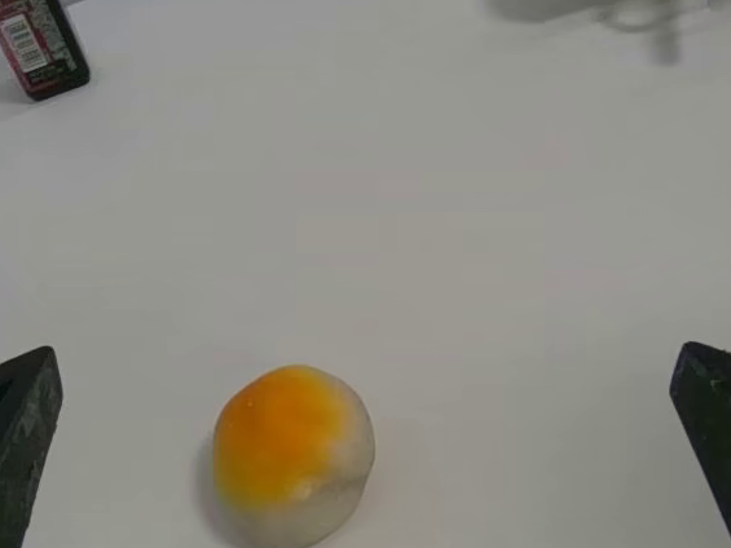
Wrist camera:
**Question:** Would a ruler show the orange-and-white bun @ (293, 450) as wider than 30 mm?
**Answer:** yep

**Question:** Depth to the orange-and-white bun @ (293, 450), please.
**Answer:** 10.6 in

